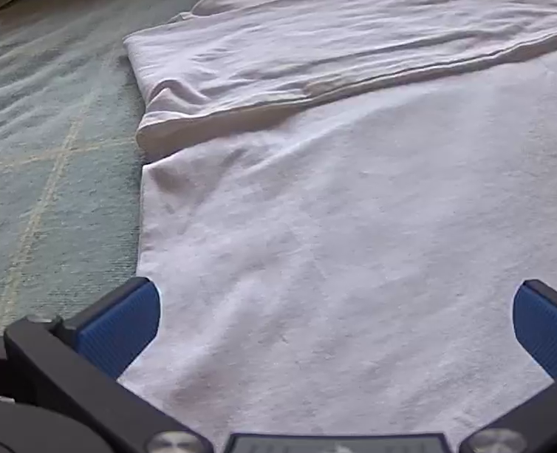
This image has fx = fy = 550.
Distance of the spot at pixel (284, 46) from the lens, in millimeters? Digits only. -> 331
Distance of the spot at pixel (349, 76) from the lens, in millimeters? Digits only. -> 295
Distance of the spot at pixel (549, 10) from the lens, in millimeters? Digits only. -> 315
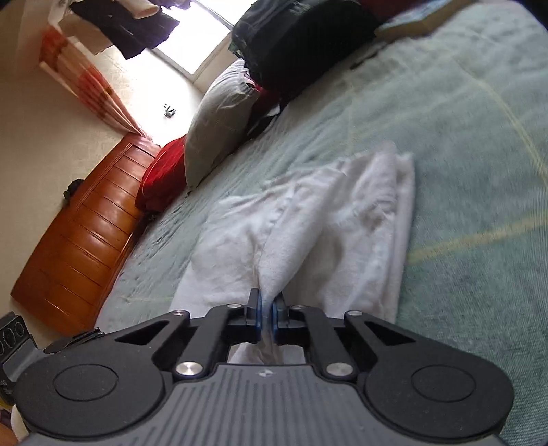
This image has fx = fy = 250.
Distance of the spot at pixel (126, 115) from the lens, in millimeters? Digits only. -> 1612
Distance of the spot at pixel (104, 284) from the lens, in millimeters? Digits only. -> 1246
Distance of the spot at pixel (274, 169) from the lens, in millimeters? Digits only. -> 348
